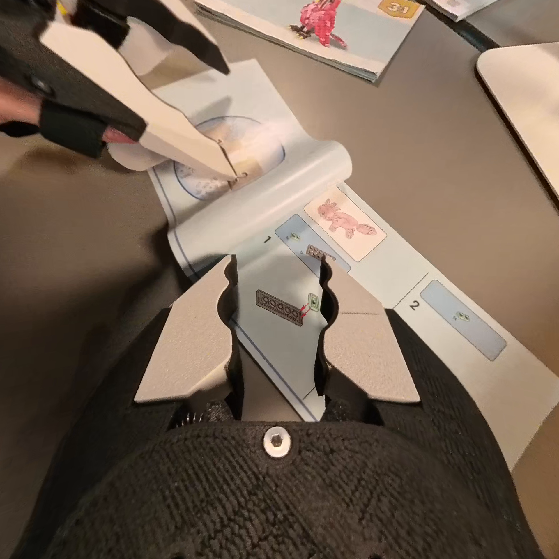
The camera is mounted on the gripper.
| nearer the camera, pixel <525, 438> or pixel <418, 468> | pixel <418, 468> |
| pixel <51, 339> to pixel <65, 249> straight line | 58 millimetres |
| sensor-to-pixel <251, 331> distance | 141 millimetres |
| depth of pixel <51, 339> | 138 millimetres |
| pixel <550, 72> vs pixel <65, 249> farther | pixel <550, 72> |
| range to pixel <2, 197> | 166 millimetres |
